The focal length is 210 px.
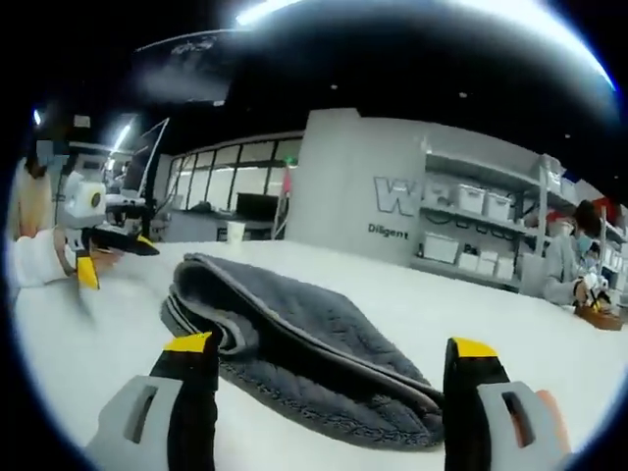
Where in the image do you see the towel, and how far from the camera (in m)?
[294,343], 0.159 m

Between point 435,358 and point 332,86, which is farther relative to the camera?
point 332,86

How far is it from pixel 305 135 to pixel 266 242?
2.462m

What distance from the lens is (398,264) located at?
8.484 ft

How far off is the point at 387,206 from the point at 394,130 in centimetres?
115.3

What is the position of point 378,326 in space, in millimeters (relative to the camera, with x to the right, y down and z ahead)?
(84, 131, 309)

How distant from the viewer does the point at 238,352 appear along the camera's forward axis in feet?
0.484

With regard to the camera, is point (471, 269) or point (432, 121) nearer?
point (471, 269)

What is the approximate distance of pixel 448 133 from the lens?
223.2 centimetres

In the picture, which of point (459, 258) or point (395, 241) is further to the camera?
point (395, 241)

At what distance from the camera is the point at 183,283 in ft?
0.631

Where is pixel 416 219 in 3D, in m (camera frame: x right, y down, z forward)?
(0.880, -0.247, 1.873)

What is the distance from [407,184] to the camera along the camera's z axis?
2508mm

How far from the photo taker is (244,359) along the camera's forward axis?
0.491 feet

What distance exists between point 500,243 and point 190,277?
3.065m

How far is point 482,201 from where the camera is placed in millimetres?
1589

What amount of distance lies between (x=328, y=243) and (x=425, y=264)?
1341mm

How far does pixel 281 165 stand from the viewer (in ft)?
12.385
